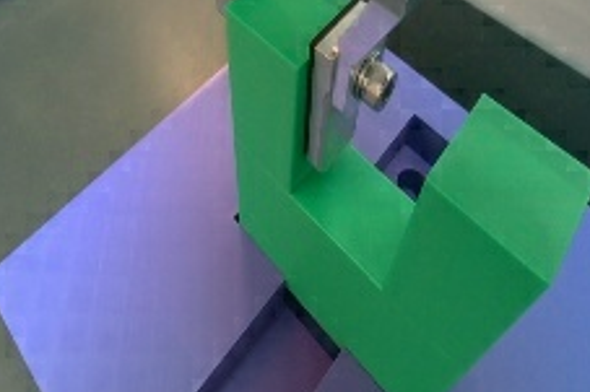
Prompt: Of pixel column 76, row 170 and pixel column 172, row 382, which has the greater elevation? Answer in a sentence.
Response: It's pixel column 172, row 382.

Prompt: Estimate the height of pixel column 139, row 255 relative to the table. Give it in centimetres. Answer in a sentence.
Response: It's 5.2 cm up.

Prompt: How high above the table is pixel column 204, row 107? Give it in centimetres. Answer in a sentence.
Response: Its height is 5.2 cm.

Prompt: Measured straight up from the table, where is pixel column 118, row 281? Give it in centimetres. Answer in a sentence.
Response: It's 5.2 cm up.

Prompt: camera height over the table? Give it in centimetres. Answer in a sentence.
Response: It's 22.2 cm up.

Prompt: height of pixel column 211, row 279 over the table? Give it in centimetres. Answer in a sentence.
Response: Its height is 5.2 cm.

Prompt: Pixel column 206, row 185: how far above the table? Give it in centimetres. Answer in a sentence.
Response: Its height is 5.2 cm.

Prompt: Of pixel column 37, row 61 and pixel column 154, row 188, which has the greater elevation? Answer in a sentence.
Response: Pixel column 154, row 188 is higher.

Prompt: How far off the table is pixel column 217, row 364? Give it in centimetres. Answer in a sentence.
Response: It's 5.1 cm up.

